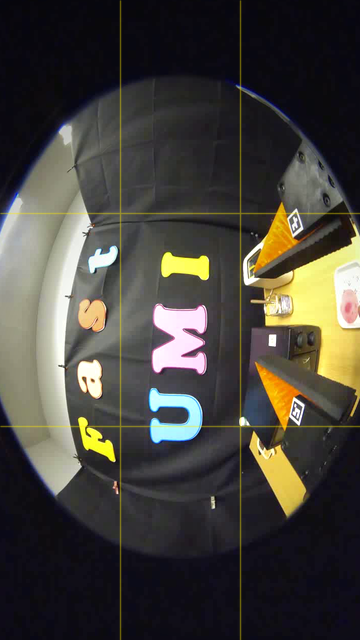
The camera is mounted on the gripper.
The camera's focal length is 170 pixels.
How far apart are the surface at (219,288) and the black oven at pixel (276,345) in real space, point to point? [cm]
60.3
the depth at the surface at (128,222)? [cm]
104.0
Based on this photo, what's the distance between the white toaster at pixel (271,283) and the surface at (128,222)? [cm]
114.6
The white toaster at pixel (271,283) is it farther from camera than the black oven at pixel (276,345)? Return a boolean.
True
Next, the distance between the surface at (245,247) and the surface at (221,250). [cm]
20.1
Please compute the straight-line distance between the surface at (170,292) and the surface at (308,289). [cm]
76.4
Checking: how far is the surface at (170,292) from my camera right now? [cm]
91.6
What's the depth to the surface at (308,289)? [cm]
36.9
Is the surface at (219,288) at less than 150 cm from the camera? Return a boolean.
True
